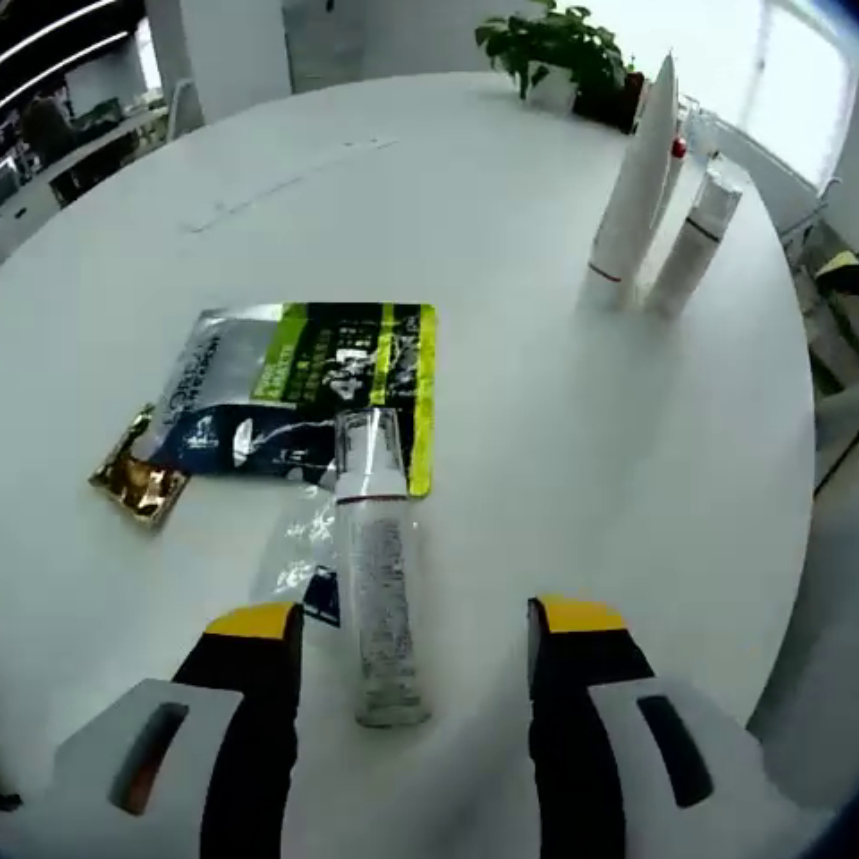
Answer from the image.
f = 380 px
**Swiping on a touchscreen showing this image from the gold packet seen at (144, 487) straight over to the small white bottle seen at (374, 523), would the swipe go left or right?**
right

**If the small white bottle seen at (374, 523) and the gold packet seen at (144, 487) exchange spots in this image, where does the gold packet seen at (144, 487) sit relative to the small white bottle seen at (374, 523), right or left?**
right

